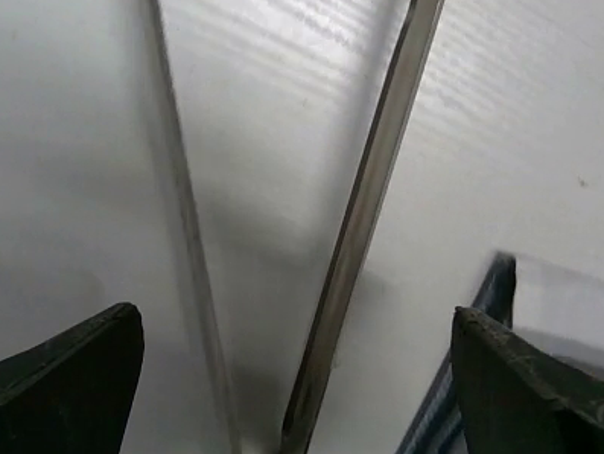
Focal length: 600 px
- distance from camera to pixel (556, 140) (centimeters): 19
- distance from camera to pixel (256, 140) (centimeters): 17
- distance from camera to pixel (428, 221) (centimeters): 19
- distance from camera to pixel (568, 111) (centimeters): 18
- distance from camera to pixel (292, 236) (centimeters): 18
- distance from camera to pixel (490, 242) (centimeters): 19
